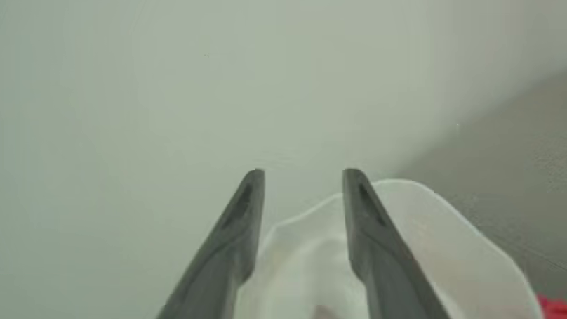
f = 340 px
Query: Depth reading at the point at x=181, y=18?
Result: 50.8 centimeters
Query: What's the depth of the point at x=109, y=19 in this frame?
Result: 46.5 centimeters
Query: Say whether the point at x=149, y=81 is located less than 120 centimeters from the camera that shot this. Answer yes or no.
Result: yes
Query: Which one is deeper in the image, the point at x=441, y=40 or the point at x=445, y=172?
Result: the point at x=441, y=40
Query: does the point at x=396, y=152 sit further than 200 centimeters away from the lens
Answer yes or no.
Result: no
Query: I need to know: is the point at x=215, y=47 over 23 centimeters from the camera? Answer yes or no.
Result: yes
